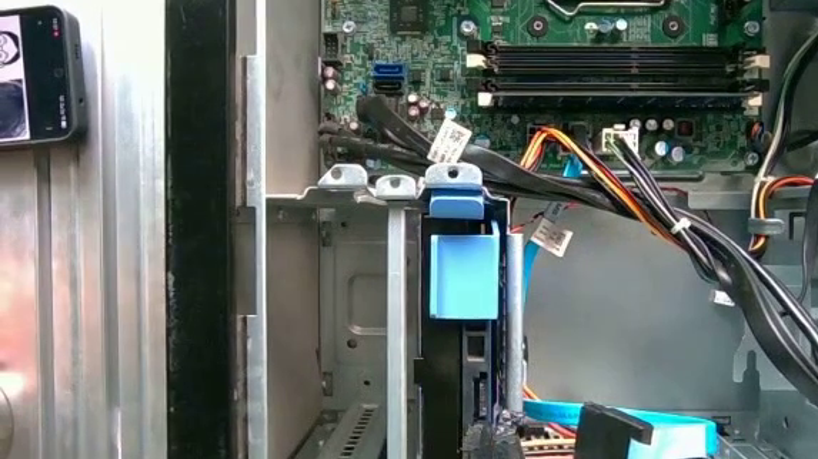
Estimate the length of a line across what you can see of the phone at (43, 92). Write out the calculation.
Physical size ~ 7.8 cm
Opposite edges: (43, 6), (43, 143)
Size in pixels = 143 - 6 = 137 px
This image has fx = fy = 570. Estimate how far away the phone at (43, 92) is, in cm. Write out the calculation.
Distance from the camera = focal length * physical size / size in pixels = 570 * 7.8 / 137 = 32.5 cm
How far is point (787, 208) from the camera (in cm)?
28.0
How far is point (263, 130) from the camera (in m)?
0.165
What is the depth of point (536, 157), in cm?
27.4
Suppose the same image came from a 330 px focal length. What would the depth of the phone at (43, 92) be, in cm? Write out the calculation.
Distance from the camera = focal length * physical size / size in pixels = 330 * 7.8 / 137 = 18.8 cm
